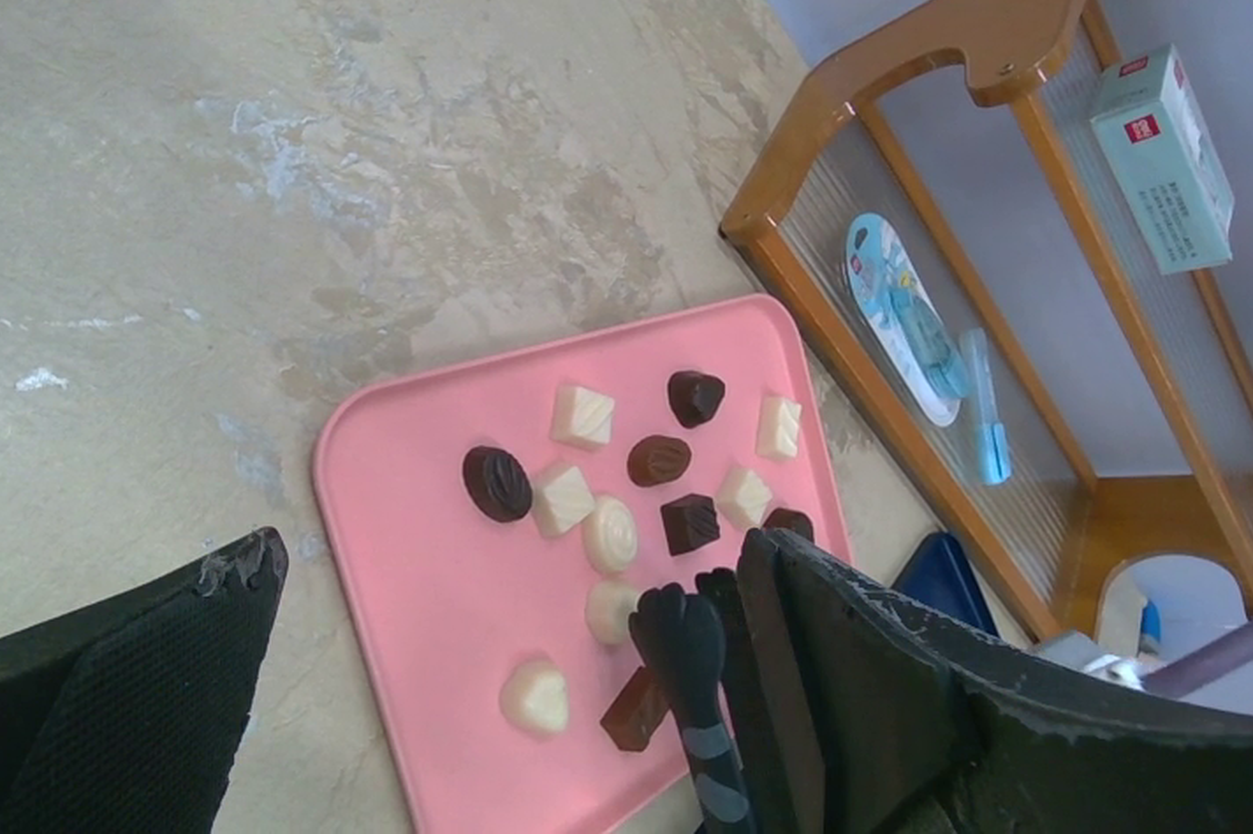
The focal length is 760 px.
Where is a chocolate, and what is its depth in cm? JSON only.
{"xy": [609, 534], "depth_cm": 35.7}
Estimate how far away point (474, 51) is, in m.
0.353
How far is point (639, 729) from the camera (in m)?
0.351
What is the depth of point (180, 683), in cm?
10.7
